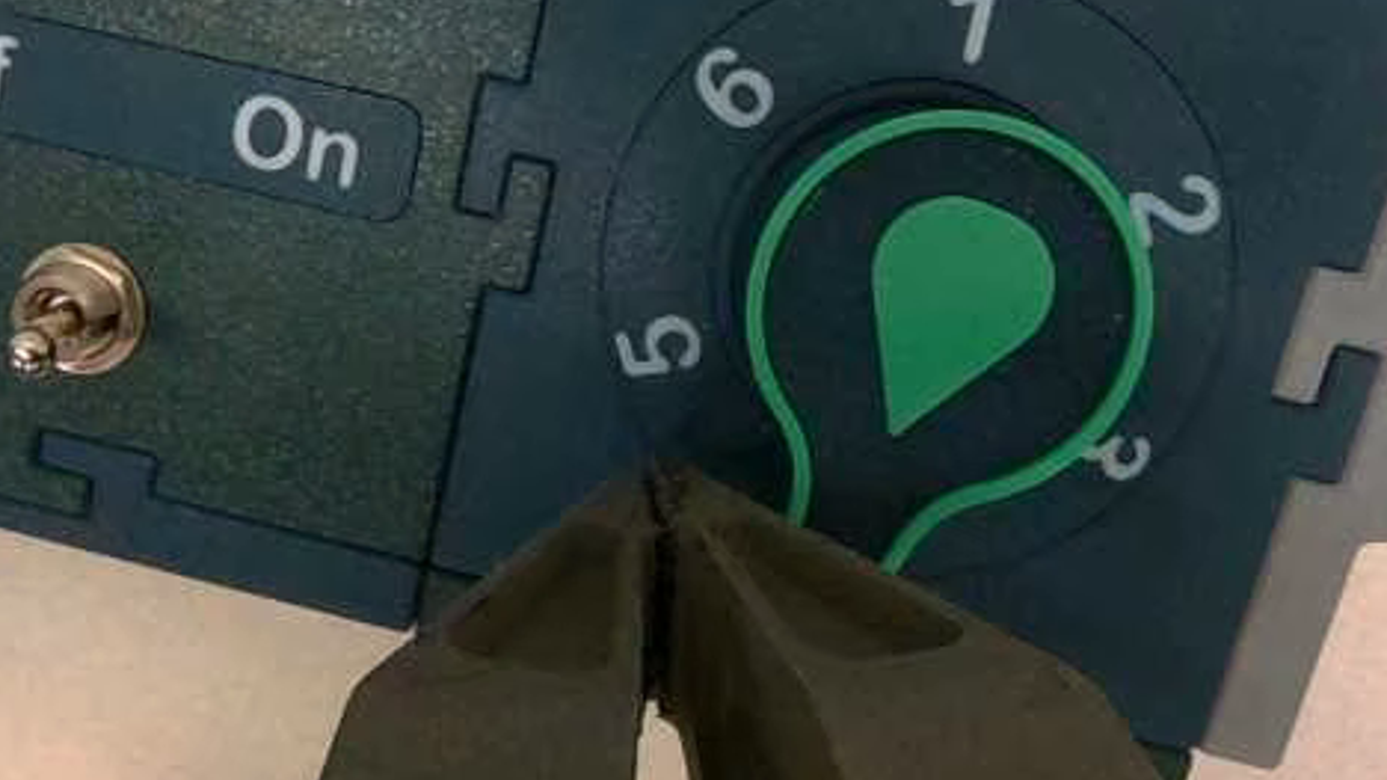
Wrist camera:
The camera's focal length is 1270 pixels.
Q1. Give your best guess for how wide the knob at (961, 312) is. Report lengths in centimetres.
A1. 4.1 centimetres

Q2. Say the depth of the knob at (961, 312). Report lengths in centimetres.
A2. 12.9 centimetres

